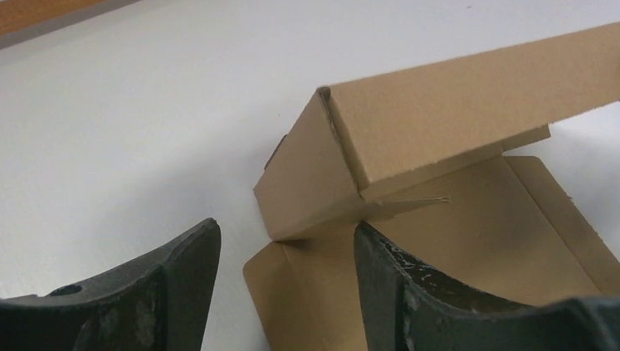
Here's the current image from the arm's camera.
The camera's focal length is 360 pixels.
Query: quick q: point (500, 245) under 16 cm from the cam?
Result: no
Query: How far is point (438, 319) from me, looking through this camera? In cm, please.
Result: roughly 6 cm
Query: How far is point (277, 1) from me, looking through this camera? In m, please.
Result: roughly 0.33 m
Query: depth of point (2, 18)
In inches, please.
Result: roughly 9 in
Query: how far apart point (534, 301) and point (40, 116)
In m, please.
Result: roughly 0.33 m
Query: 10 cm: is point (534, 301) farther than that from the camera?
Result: yes
